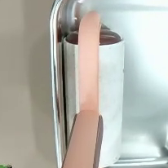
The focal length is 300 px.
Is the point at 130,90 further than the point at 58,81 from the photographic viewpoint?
Yes

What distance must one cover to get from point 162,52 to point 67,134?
0.10 meters

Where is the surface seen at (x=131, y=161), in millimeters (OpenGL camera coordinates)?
(46, -74, -277)

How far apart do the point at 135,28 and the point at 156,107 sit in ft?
0.24

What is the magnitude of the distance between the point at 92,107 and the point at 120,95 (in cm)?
3.7

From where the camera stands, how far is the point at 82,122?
0.17 meters

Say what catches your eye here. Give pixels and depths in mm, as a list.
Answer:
- roller (105, 93): 201 mm

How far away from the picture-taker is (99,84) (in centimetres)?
19.6

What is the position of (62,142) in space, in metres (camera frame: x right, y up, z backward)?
(-0.016, -0.043, -0.214)

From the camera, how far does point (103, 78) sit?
19.6 cm

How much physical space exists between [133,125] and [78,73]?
10.4cm

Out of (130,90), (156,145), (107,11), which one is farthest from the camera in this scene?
(156,145)

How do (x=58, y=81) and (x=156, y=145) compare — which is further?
(x=156, y=145)

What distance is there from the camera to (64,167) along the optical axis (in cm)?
13.2

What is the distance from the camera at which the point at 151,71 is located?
0.25 metres

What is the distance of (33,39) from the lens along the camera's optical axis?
0.24 metres

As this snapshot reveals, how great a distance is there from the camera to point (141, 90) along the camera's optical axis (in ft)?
0.83

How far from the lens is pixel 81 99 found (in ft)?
0.60
